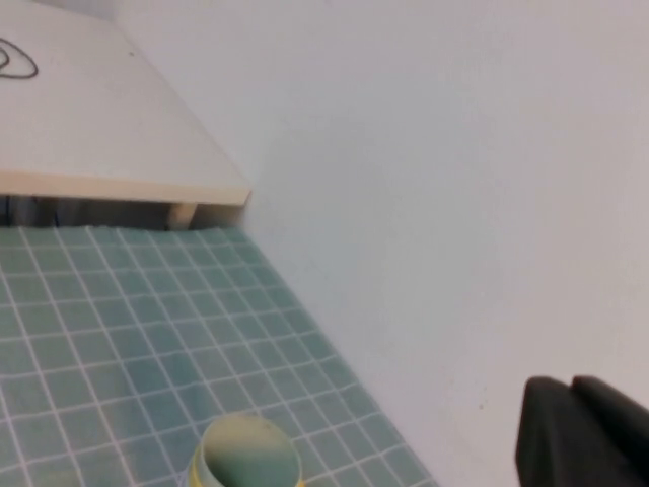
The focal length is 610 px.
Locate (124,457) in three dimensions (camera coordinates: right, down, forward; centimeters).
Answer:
(-16.6, 17.6, 53.2)

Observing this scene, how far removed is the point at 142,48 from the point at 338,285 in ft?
1.926

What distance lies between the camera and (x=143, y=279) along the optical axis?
28.17 inches

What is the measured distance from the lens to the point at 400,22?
64.5cm

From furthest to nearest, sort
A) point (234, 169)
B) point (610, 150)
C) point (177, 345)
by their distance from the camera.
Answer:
point (234, 169)
point (177, 345)
point (610, 150)

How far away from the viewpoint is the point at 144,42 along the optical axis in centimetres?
103.9

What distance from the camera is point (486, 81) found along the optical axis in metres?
0.575

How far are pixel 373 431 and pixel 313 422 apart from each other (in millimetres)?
74

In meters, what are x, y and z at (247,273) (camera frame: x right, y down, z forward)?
(-0.091, 0.028, 0.808)

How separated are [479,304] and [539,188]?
130 millimetres

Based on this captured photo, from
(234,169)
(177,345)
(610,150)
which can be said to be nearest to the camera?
(610,150)

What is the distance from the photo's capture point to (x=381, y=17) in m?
0.663

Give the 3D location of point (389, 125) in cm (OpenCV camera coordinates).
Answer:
(7.9, -13.8, 66.5)

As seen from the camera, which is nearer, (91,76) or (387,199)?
(387,199)

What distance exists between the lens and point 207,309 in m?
0.720

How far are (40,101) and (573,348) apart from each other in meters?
0.678

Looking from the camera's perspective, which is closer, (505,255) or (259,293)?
(505,255)

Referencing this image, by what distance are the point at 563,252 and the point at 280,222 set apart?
1.279 feet

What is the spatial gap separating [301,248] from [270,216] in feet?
0.237

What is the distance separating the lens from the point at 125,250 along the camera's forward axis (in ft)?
2.439

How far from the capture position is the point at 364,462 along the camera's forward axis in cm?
64.1

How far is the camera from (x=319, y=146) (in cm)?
74.8

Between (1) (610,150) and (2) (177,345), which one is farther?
(2) (177,345)
